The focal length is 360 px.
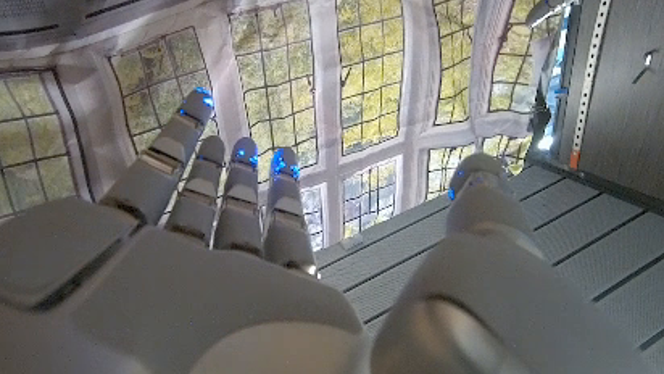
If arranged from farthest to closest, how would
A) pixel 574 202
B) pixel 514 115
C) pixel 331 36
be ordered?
pixel 574 202 > pixel 514 115 > pixel 331 36

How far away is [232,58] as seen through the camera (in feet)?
2.082

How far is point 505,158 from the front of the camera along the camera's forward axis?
4.008 feet

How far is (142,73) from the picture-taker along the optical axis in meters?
0.591

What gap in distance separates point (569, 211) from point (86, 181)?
2.218 metres

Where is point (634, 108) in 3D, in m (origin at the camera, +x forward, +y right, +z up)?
(1.877, 1.365, 0.342)

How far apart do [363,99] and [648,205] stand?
188.4 centimetres

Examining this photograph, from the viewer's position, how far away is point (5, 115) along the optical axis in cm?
52.3

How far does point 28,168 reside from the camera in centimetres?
54.1

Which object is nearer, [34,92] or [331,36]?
[34,92]

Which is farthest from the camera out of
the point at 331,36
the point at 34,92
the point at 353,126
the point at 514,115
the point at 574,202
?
the point at 574,202

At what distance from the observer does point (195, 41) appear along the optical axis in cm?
59.4

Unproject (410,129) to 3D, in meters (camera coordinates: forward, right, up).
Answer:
(0.967, 0.193, 0.140)

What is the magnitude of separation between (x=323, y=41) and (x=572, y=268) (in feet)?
5.518

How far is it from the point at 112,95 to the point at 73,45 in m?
0.097

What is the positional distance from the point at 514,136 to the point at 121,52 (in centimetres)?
108.8

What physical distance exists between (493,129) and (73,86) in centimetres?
108.2

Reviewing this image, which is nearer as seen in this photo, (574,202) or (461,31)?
(461,31)

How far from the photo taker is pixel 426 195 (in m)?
1.122

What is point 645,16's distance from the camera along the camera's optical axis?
1.708 meters

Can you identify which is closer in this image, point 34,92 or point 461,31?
point 34,92

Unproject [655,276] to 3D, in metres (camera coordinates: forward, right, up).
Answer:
(1.737, 1.311, -0.334)

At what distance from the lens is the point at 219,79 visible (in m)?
0.634
